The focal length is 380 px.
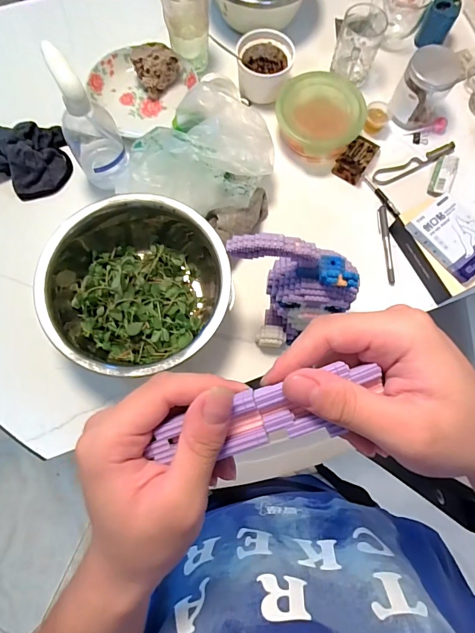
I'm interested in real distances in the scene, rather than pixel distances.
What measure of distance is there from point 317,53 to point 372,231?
15.51 inches

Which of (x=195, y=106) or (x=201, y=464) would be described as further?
(x=195, y=106)

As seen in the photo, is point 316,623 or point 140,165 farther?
point 140,165

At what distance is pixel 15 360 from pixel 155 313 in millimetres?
232

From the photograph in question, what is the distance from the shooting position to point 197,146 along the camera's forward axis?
1.896 feet

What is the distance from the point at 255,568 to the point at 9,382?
466mm

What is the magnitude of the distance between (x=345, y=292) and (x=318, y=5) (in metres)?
0.656

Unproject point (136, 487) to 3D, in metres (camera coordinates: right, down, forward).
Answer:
(-0.048, 0.081, 0.179)

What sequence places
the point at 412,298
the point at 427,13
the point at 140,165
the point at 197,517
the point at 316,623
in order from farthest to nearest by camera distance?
the point at 427,13 → the point at 412,298 → the point at 140,165 → the point at 316,623 → the point at 197,517

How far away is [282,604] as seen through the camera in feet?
0.798

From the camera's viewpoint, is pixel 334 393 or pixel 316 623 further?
pixel 316 623

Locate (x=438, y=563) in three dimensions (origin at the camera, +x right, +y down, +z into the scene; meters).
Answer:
(0.179, 0.219, 0.338)

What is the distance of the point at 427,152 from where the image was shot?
68.0cm

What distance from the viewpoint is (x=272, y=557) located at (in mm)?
284

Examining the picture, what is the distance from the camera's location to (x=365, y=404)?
172 mm

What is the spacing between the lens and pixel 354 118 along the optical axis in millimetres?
631

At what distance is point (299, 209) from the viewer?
65.9 cm

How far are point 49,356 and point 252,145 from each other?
1.491 ft

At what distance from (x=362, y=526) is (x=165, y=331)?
345 mm

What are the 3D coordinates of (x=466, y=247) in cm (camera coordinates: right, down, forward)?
(33.7, -10.2, 55.9)

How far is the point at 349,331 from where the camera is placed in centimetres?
18.9

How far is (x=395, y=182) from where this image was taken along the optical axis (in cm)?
66.0

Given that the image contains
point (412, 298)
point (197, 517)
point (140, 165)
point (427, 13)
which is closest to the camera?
point (197, 517)
